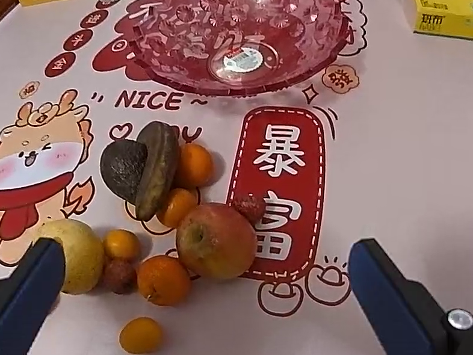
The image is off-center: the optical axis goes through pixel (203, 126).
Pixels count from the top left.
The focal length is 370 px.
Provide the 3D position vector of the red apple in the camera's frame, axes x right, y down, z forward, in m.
[0.008, 0.083, 0.281]
